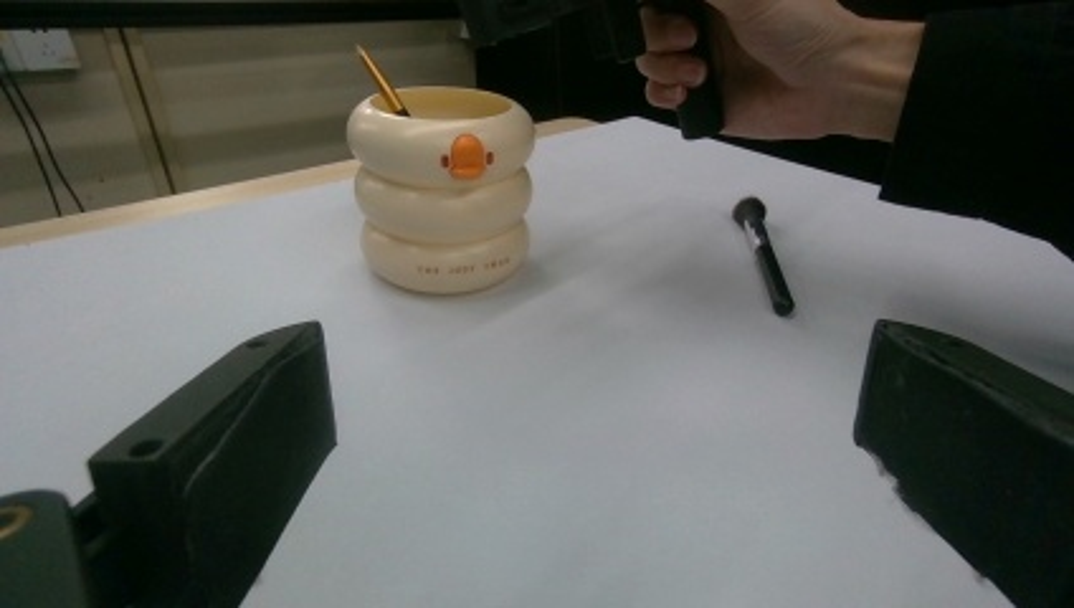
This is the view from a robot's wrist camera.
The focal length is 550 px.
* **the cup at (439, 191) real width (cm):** 10
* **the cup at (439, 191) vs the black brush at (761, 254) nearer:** cup
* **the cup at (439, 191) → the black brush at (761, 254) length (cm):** 22
